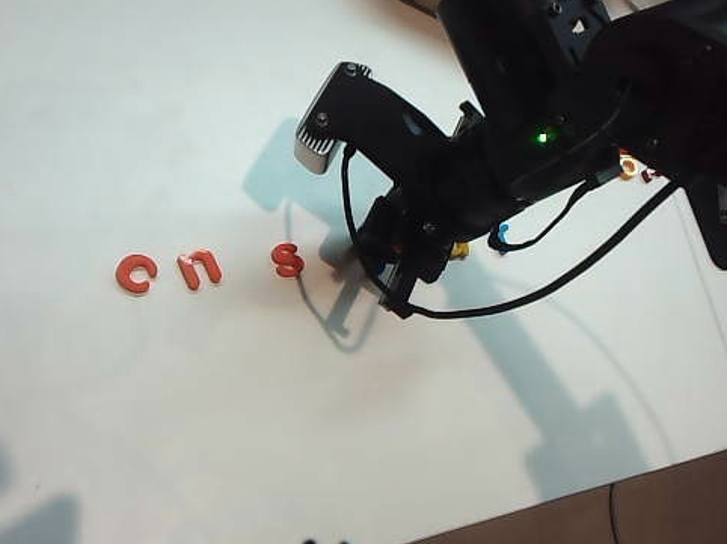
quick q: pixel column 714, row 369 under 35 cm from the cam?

No

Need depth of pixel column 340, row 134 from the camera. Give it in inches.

Approx. 15.4 in

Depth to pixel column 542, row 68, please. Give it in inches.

Approx. 12.7 in

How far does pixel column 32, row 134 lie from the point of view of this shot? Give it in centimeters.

Approx. 44.2 cm

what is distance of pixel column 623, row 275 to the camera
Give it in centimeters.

Approx. 60.2 cm

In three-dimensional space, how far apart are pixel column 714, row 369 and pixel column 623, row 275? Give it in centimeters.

Approx. 12.1 cm

